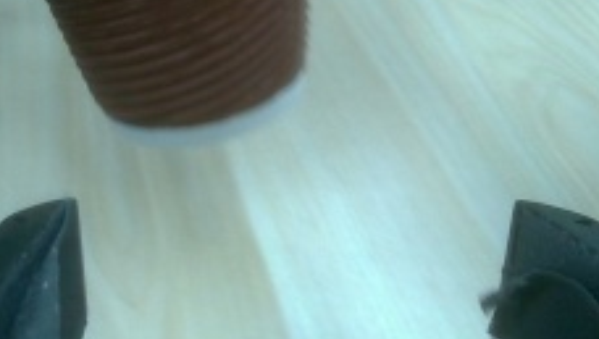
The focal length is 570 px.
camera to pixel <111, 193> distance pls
0.222m.
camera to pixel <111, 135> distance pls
0.241m.
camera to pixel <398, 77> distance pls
0.269m.
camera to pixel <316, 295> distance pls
0.199m.
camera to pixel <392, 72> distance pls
0.271m.
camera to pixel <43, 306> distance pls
0.074m.
